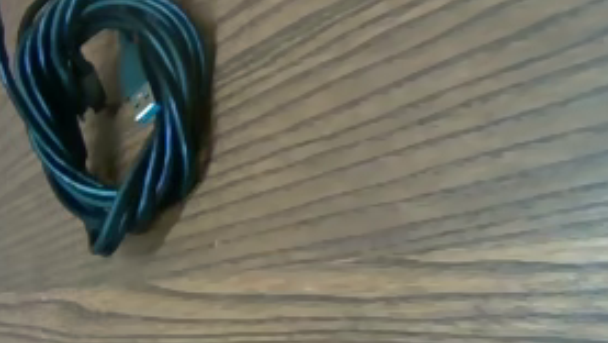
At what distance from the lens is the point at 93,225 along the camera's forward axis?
0.324 meters

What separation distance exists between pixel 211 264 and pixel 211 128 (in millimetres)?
58

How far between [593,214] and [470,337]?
52 millimetres

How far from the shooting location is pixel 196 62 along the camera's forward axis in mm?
306

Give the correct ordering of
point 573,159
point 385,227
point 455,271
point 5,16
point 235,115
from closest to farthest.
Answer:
1. point 573,159
2. point 455,271
3. point 385,227
4. point 235,115
5. point 5,16

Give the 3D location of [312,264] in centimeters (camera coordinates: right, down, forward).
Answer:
(0.4, 3.3, 25.4)

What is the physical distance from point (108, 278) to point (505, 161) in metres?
0.208

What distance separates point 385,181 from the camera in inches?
9.38

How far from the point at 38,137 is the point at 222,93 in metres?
0.088

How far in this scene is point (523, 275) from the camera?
19.8 cm

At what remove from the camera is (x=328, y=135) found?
26.0 centimetres

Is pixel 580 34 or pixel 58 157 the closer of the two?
pixel 580 34

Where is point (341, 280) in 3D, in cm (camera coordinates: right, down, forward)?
(1.3, 3.7, 24.4)

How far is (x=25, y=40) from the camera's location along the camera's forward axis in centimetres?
32.8

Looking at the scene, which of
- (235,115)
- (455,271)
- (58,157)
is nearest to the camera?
(455,271)

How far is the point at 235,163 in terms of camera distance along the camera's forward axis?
11.56 inches

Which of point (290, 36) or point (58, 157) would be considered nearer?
point (290, 36)

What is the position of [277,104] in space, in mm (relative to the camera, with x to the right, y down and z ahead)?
(-9, -26, 282)

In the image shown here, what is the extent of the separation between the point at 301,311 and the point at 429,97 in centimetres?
8.8

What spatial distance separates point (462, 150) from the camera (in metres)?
0.219

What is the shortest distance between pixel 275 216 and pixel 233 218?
2.3 cm

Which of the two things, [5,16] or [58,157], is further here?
[5,16]

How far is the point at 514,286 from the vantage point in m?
0.199
